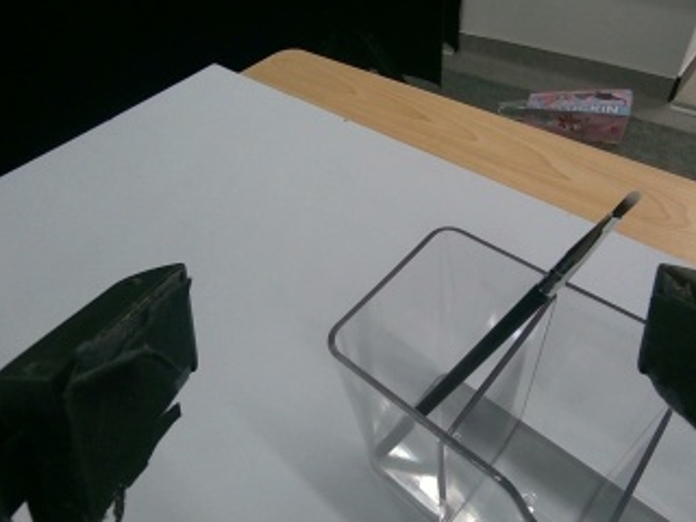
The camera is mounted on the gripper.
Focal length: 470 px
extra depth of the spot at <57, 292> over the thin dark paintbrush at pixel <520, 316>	169 millimeters
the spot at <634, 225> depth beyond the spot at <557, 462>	108 millimeters
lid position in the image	Lid not found
